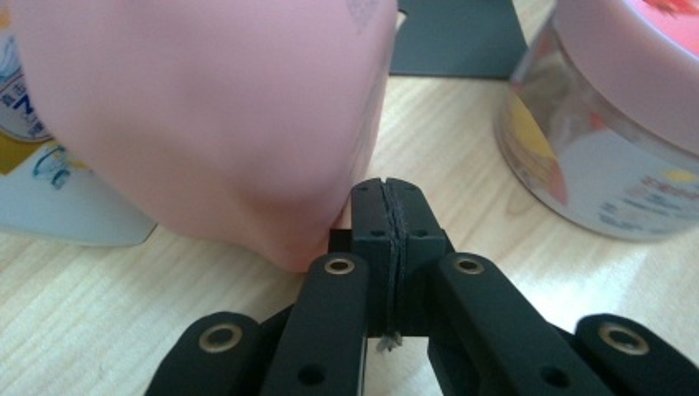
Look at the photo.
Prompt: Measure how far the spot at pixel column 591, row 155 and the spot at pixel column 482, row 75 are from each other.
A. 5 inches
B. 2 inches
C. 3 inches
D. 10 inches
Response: C

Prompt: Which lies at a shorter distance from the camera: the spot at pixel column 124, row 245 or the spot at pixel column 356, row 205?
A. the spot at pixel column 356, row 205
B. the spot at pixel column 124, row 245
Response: A

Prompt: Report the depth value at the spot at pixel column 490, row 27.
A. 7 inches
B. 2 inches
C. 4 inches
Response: A

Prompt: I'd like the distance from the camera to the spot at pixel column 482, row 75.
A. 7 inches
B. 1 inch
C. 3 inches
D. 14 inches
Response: A

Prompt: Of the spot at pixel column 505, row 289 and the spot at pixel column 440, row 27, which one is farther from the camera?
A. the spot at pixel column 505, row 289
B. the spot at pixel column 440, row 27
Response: B

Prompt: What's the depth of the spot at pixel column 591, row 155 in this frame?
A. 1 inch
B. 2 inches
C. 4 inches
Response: C

